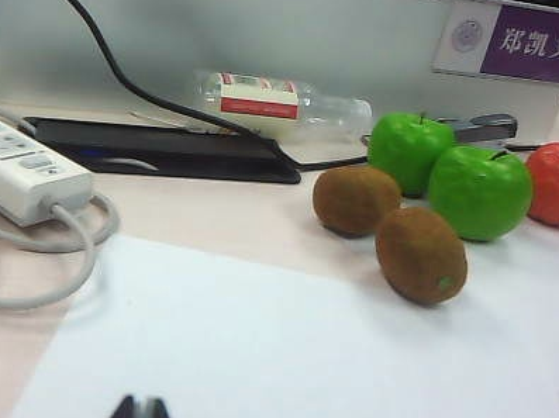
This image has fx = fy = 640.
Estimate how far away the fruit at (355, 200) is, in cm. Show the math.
Physical size ≈ 6.9 cm
Opposite edges: (313, 200), (400, 200)
Size in the image = 400 - 313 = 87 px
Depth = focal length · physical size / size in the image = 640 · 6.9 / 87 = 50.8 cm
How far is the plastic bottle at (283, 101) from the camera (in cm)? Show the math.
Physical size ≈ 6.0 cm
Opposite edges: (278, 138), (287, 81)
Size in the image = √((287 - 278)² + (138 - 81)²) = 58 px
Depth = focal length · physical size / size in the image = 640 · 6.0 / 58 = 66.2 cm
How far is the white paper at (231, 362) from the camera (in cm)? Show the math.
Physical size ≈ 30.1 cm
Opposite edges: (41, 361), (533, 365)
Size in the image = √((533 - 41)² + (365 - 361)²) = 492 px
Depth = focal length · physical size / size in the image = 640 · 30.1 / 492 = 39.2 cm
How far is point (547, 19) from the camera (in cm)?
72.4
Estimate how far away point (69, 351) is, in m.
0.35
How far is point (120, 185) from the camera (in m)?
0.54
